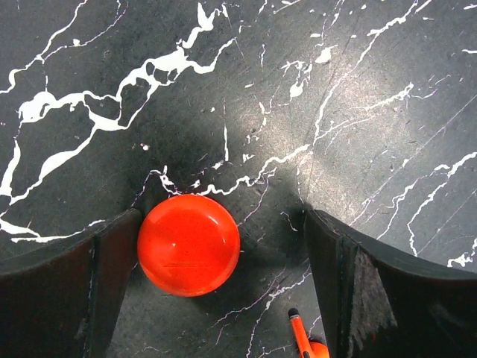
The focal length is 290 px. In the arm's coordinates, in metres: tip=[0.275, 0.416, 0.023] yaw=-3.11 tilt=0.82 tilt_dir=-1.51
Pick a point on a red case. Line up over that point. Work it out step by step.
Red case: at (188, 245)
Going straight down, the gripper lands at: (223, 214)
Offset right in the image: about -0.015 m
Offset up in the image: about -0.012 m
Image right, in the arm's axes = (cos(yaw), sin(yaw)) = (cos(-3.11), sin(-3.11)) = (-1.000, -0.032)
Image up, in the arm's axes = (-sin(yaw), cos(yaw)) = (0.032, -1.000)
Move = offset right * image right + offset up * image up = -0.015 * (-1.000, -0.032) + (-0.012) * (0.032, -1.000) = (0.015, 0.012) m
Goal = tip + move = (0.275, 0.416) + (0.015, 0.012) = (0.290, 0.428) m
Distance to move = sqrt(0.015^2 + 0.012^2) = 0.019 m
Lined up before moving (within 0.02 m)? 0.019 < 0.02, so yes
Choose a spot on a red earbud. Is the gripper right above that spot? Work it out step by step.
Red earbud: at (301, 332)
Going straight down, the gripper lands at: (223, 214)
Offset right in the image: about 0.041 m
Offset up in the image: about -0.063 m
Image right, in the arm's axes = (cos(yaw), sin(yaw)) = (cos(-3.11), sin(-3.11)) = (-1.000, -0.032)
Image up, in the arm's axes = (-sin(yaw), cos(yaw)) = (0.032, -1.000)
Move = offset right * image right + offset up * image up = 0.041 * (-1.000, -0.032) + (-0.063) * (0.032, -1.000) = (-0.043, 0.062) m
Goal = tip + move = (0.275, 0.416) + (-0.043, 0.062) = (0.232, 0.478) m
Distance to move = sqrt((-0.043)^2 + 0.062^2) = 0.075 m
Lined up (within 0.02 m)? 0.075 >= 0.02, so no
